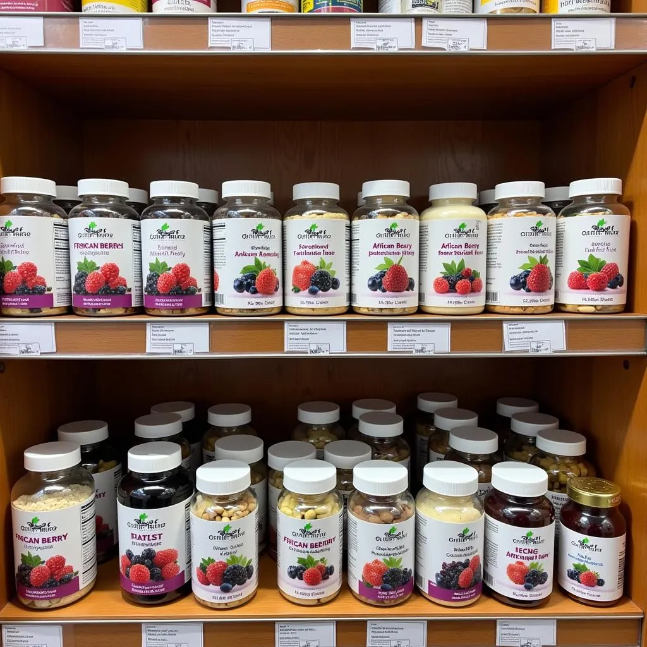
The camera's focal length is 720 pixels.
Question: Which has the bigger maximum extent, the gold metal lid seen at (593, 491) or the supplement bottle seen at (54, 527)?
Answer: The supplement bottle.

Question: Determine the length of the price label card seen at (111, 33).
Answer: 5.6 cm.

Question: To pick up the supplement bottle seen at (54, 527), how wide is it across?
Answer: 7.5 cm.

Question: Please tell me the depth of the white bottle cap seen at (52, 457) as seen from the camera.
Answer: 66.2 cm.

